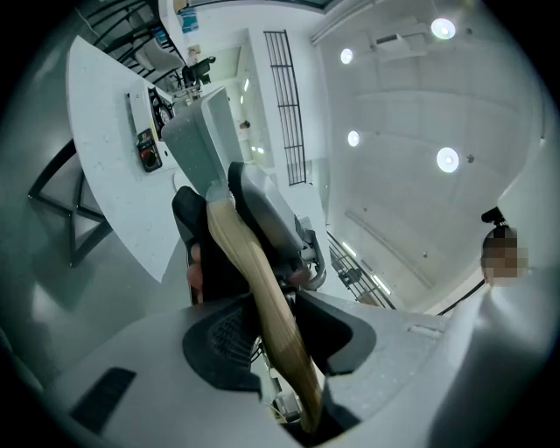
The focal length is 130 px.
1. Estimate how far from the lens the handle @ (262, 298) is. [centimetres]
9
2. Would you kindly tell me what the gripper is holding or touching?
It appears to be holding a tool with a long tan handle and a flat grey-green end.
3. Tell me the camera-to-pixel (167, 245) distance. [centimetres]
38
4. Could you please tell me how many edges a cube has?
Twelve edges.
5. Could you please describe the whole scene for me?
This is a wide, fisheye view of a bright indoor room with white walls, a pale table and round ceiling lights. In the middle, a gripper with dark jaws is around a long, tan, wood-like piece with a flat grey-green part at its far end. Some chairs and small items are visible towards the upper left.
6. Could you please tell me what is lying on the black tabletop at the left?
The tabletop is actually white, and a small dark device with a dial is lying on it.
